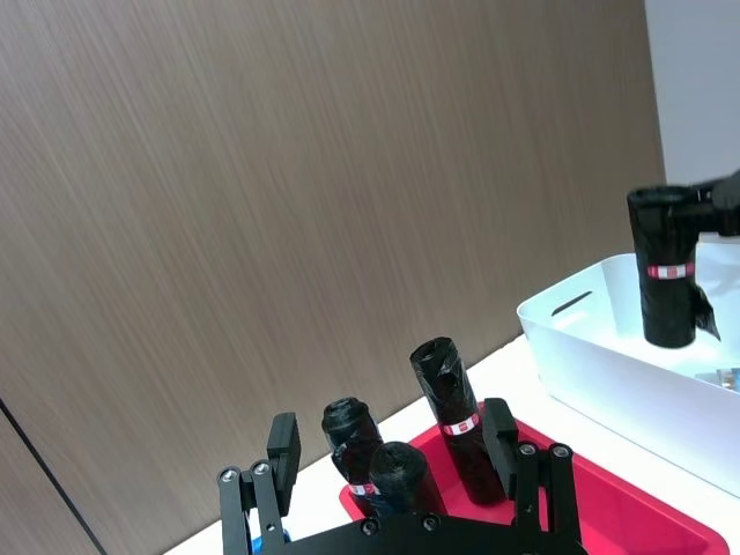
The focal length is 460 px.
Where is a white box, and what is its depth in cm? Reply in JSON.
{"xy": [633, 386], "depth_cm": 41.5}
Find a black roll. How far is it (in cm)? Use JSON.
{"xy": [435, 361], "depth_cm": 40.0}
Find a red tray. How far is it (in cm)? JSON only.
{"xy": [622, 519], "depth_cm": 34.4}
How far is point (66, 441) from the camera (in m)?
0.460
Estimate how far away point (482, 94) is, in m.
0.627
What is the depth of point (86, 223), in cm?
44.5
